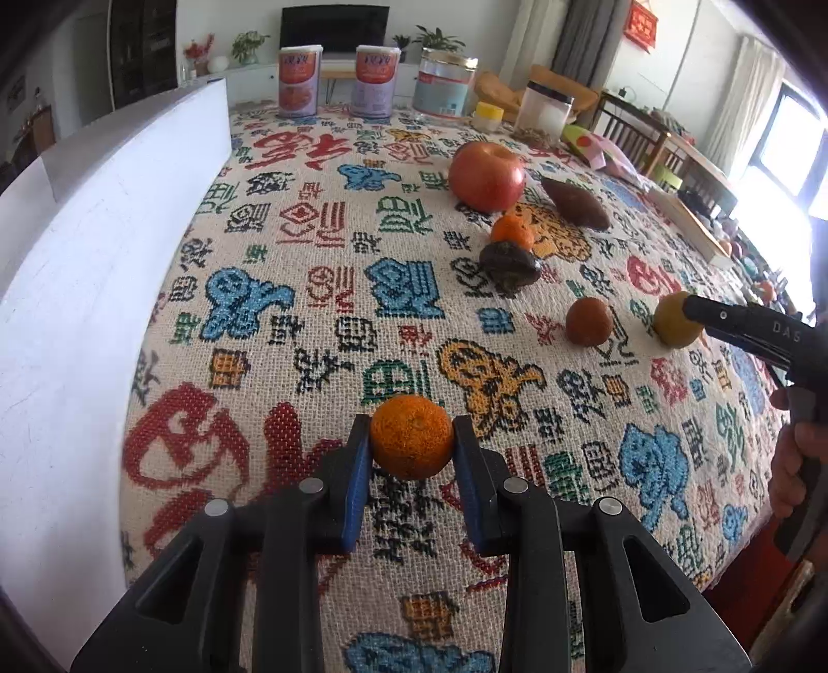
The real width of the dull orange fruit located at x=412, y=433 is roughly 2.8 centimetres.
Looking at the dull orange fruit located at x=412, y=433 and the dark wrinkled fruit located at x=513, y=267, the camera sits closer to the dull orange fruit.
